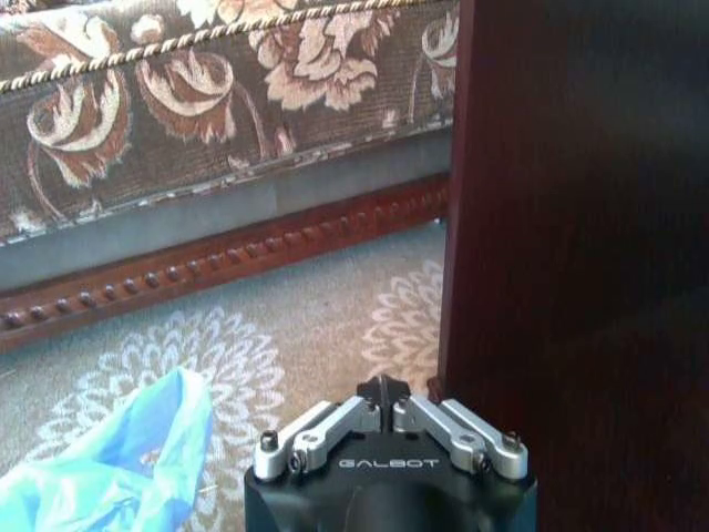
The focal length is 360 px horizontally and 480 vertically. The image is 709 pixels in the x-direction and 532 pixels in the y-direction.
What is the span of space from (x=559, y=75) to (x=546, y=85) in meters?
0.016

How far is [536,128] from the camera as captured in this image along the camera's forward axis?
40.0 cm

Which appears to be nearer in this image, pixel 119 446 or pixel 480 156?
pixel 119 446

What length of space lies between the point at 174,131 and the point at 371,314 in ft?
1.491

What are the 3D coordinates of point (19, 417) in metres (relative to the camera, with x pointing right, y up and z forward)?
(-0.642, -0.208, 0.680)

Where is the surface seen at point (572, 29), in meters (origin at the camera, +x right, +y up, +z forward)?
(0.216, 0.183, 0.363)

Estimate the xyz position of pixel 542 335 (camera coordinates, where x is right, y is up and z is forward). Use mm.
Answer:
(281, -73, 550)

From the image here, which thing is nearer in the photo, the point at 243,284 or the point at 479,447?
the point at 479,447

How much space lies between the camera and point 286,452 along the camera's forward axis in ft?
0.397

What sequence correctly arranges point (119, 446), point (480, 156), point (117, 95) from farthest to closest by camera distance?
1. point (117, 95)
2. point (480, 156)
3. point (119, 446)

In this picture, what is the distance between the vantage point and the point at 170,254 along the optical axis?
0.708 metres

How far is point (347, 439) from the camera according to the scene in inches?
5.48

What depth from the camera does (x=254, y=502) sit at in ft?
0.365

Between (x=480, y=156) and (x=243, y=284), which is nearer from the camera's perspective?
(x=480, y=156)

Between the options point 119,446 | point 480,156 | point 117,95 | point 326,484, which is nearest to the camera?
point 326,484

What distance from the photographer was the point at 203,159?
574mm

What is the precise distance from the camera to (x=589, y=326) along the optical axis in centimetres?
56.0

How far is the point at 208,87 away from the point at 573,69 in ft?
1.601

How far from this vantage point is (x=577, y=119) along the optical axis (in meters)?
0.408

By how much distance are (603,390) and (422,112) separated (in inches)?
17.64

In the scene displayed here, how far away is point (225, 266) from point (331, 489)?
686 millimetres

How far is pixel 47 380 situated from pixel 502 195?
0.895m

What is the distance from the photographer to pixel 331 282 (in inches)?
34.16
